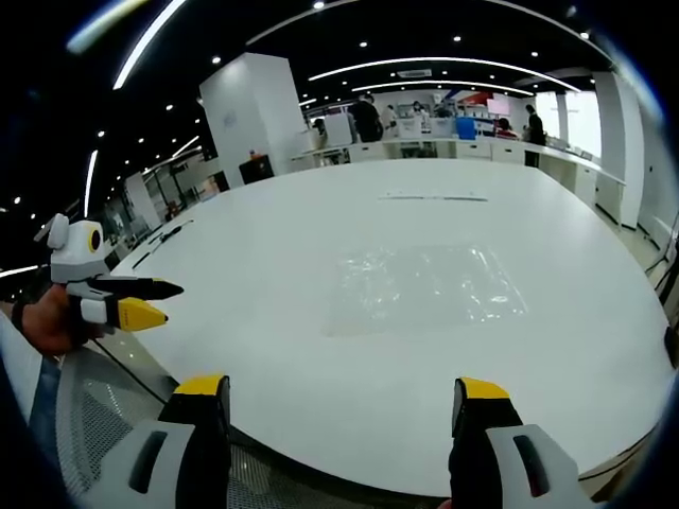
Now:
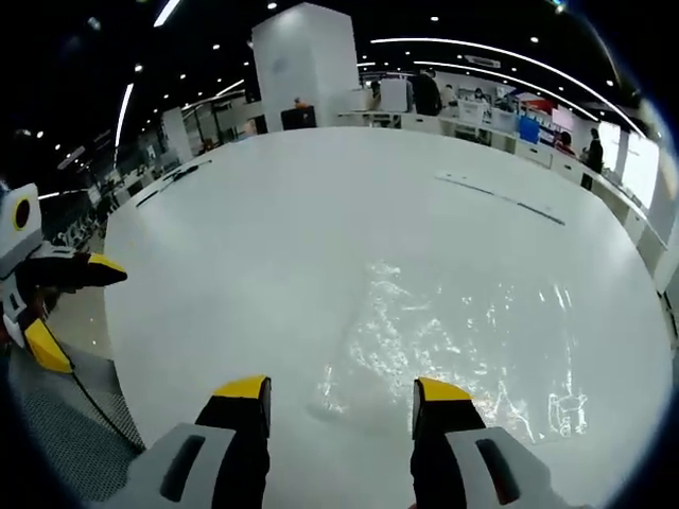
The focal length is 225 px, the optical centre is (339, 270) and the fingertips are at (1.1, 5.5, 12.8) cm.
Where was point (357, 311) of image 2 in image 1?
[335, 297]
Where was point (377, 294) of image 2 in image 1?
[349, 276]
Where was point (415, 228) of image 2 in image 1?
[367, 234]
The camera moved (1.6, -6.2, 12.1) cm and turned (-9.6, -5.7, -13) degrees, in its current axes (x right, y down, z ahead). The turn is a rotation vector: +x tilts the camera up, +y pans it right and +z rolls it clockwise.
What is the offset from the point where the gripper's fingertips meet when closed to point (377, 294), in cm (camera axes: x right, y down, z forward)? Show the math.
In image 1: (349, 276)
Lens distortion: small
With the camera's turn undone = (349, 276) rotated by (9.6, 5.7, 13) degrees = (374, 243)
Shift in y = 243 - 294 = -51 px
Pixels from centre = 243 - 270 = -27 px
Depth = (focal length * move down - pixels from centre * move ahead) / shift = (225 * (-6.2) - (-27) * 12.1) / (-51) = (-1395 - (-326.7)) / (-51) = -1068.3 / (-51) = 20.9 cm
Right of the camera = (x - centre x) * depth / focal length = (377 - 339) * 20.9 / 225 = 3.5 cm
Down from the camera = (y - centre y) * depth / focal length = (294 - 270) * 20.9 / 225 = 2.2 cm
Offset = (right, down, depth) - fingertips = (3.5, 2.2, 20.9) - (1.1, 5.5, 12.8) = (2.4, -3.3, 8.1) cm
Between the fingers? no
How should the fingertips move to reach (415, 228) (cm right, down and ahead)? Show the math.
In image 1: (367, 234)
Lens distortion: too large to triangulate
Estimated depth ≈ 27.2 cm
Right of the camera ≈ 9.7 cm
Down from the camera ≈ -5.3 cm
Offset = (right, down, depth) - fingertips = (9.7, -5.3, 27.2) - (1.1, 5.5, 12.8) = (8.6, -10.8, 14.4) cm
Between the fingers? no
